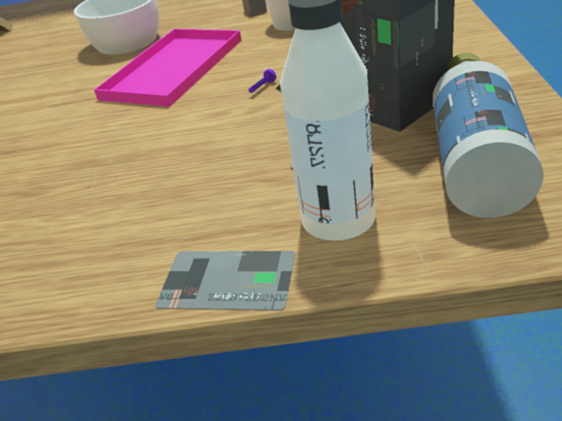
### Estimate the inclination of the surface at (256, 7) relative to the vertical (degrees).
approximately 0 degrees

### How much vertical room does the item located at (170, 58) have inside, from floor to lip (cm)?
approximately 1.1 centimetres

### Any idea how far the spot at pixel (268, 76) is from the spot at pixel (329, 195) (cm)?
approximately 26.4 centimetres

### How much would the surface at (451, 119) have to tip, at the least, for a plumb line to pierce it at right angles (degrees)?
approximately 48 degrees

